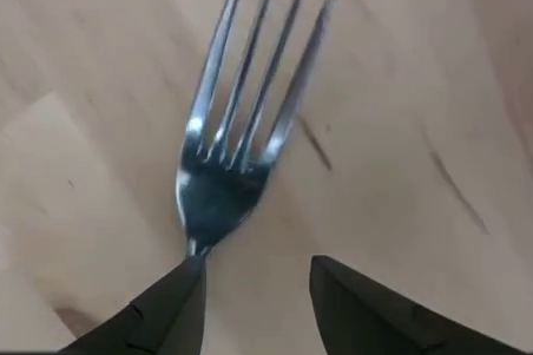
which way to nudge the arm for the fork at (221, 196), left or right
left
What's the depth of the fork at (221, 196) in this frame? No need to be exact.
12 cm
